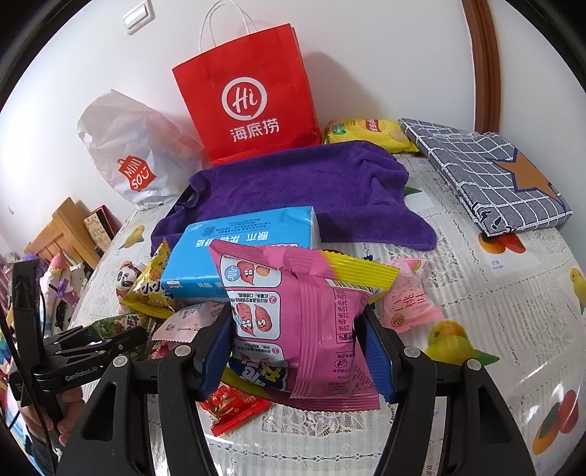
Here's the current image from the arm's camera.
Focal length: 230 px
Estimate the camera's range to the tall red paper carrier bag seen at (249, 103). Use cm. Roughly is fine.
33
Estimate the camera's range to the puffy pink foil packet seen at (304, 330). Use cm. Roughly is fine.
9
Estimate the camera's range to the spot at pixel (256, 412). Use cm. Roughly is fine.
14
